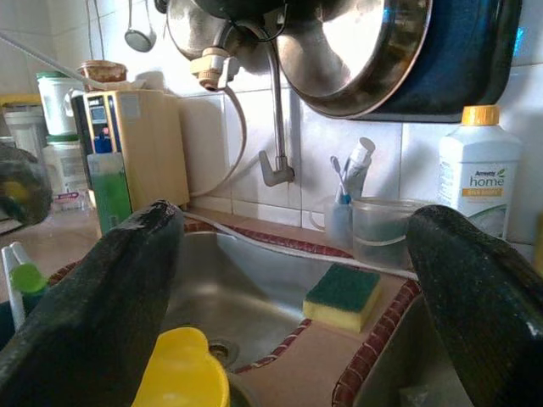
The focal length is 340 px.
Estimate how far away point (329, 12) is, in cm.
46.4
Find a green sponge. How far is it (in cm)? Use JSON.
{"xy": [342, 300], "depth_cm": 37.6}
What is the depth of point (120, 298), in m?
0.06
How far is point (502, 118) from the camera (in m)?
0.45
